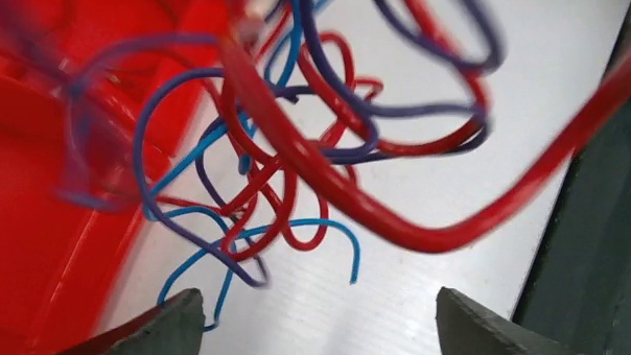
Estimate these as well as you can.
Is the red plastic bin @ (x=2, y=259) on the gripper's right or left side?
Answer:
Left, as far as I can tell.
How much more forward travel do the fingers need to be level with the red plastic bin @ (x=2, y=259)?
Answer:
6.7cm ahead.
